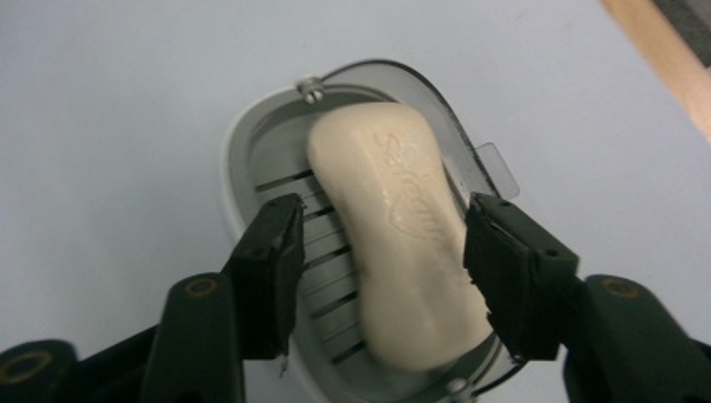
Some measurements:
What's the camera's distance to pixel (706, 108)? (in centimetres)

22.2 cm

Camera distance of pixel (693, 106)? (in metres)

0.221 m

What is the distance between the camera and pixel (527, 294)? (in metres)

0.071 m

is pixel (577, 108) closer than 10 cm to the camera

no

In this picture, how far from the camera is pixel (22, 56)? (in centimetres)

17.8 cm

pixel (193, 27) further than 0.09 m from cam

yes

